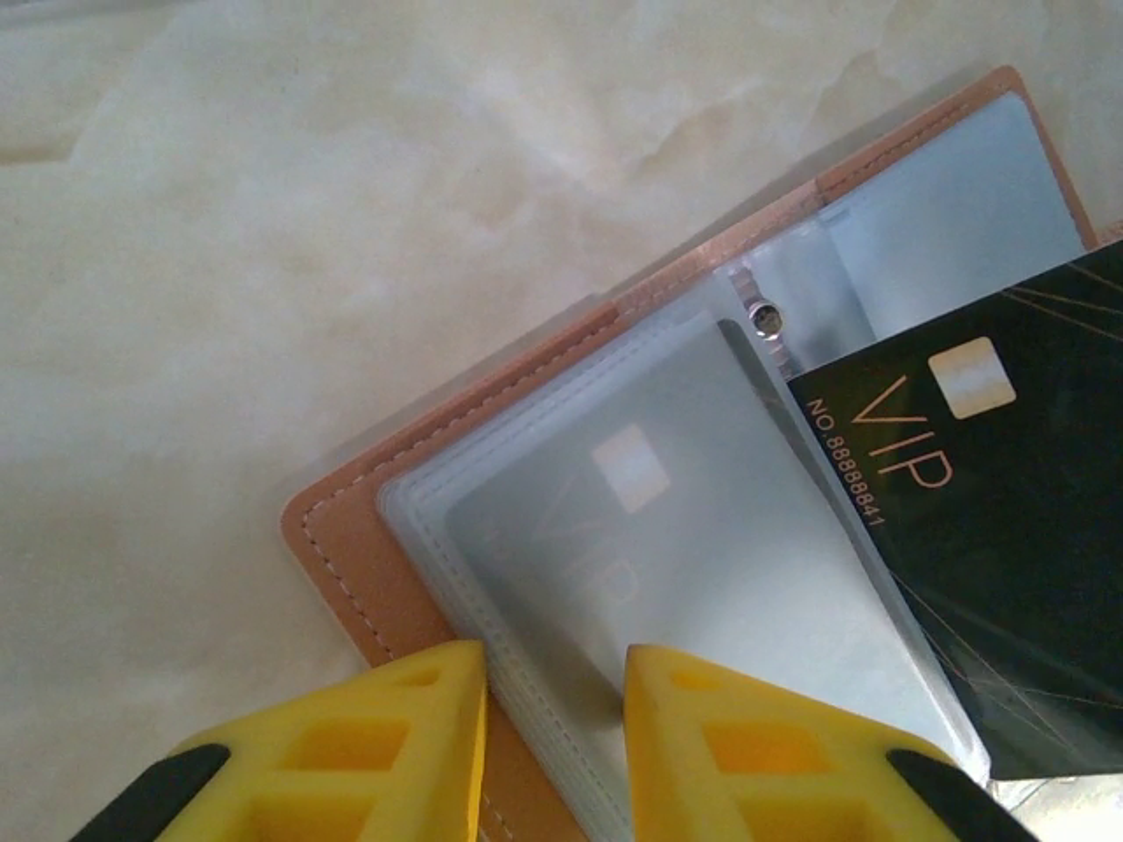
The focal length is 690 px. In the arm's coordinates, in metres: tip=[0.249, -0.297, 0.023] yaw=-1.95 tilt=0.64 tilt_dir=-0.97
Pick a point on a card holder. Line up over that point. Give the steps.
Card holder: at (344, 544)
Where the gripper would land: (555, 678)
Error right in the image ≈ -0.028 m
Error up in the image ≈ 0.018 m
Image right, in the arm's axes = (cos(yaw), sin(yaw)) = (cos(-1.95), sin(-1.95)) = (-0.370, -0.929)
Image up, in the arm's axes = (-sin(yaw), cos(yaw)) = (0.929, -0.370)
Move = error right × image right + error up × image up = -0.028 × (-0.370, -0.929) + 0.018 × (0.929, -0.370) = (0.027, 0.019) m
Target = tip + move = (0.249, -0.297) + (0.027, 0.019) = (0.276, -0.278) m
Length of the move = √(0.027² + 0.019²) = 0.033 m
Lined up to begin with (within 0.02 m)? 0.033 ≥ 0.02, so no
